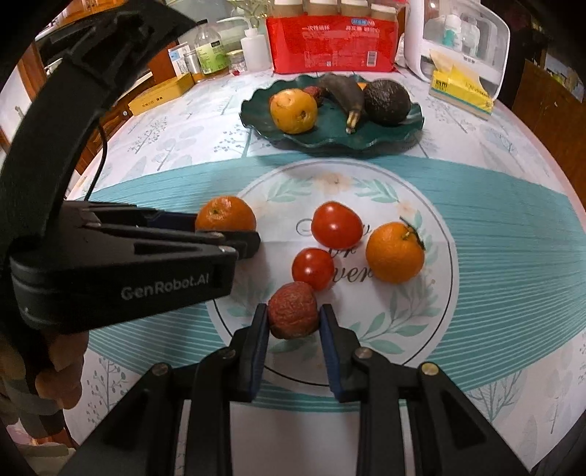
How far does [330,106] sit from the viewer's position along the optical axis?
0.259 m

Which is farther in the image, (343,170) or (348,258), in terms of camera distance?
(343,170)

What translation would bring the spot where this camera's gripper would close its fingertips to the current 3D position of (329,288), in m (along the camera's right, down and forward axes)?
(0.023, -0.012, 0.019)

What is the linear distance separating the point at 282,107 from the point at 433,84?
336 mm

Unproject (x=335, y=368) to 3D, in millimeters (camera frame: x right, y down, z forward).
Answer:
(15, 43, 74)

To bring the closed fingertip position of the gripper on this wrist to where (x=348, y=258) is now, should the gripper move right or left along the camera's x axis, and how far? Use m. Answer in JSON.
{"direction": "right", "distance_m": 0.038}

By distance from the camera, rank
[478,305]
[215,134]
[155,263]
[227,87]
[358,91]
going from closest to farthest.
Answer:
[155,263] < [478,305] < [358,91] < [215,134] < [227,87]

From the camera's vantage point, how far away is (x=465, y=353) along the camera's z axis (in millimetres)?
111

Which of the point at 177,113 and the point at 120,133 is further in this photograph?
the point at 120,133

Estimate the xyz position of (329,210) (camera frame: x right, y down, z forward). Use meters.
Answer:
(0.024, -0.028, 0.147)

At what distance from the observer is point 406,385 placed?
61 millimetres

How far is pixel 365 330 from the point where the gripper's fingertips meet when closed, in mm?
47

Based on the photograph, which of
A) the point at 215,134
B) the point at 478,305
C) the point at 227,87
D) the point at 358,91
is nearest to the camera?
the point at 478,305

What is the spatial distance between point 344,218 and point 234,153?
6.48 inches

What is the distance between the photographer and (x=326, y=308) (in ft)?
0.361

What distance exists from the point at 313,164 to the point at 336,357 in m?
0.183

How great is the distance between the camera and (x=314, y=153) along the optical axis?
0.715 feet

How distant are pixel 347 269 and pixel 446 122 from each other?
307 mm

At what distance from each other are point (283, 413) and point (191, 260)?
0.110 m

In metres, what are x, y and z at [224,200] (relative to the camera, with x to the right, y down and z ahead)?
(-0.048, -0.036, 0.148)

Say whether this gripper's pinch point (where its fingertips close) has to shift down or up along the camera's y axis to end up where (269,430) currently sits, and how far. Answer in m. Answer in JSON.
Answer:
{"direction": "down", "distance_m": 0.074}

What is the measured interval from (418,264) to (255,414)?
13.9 cm

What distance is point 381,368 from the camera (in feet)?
0.214

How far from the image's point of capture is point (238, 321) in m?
0.143

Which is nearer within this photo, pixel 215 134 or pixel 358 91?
pixel 358 91

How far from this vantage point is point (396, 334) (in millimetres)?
128

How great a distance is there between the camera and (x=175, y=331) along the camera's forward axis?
0.470 ft
